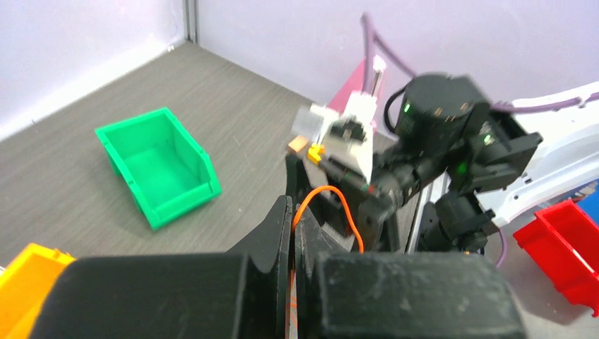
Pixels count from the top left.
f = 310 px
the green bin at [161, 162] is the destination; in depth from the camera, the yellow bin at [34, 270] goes farther
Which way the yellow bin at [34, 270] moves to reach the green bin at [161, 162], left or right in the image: right.
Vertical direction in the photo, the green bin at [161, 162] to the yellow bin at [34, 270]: down.
